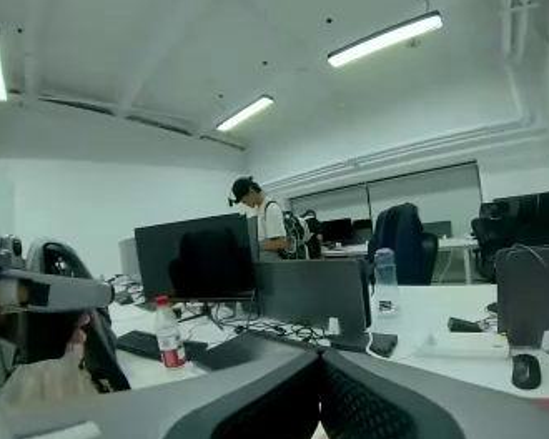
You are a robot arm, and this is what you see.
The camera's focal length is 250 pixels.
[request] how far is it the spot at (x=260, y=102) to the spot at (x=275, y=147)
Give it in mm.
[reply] 1889 mm or so.
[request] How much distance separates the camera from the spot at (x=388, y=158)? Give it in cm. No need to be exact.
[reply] 325 cm, roughly.
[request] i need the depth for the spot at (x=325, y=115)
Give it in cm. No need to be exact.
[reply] About 410 cm.
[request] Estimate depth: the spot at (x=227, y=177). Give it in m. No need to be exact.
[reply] 5.42 m from the camera.
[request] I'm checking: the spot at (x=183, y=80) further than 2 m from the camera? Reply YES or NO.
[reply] YES
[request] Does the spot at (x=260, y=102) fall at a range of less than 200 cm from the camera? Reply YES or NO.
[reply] NO
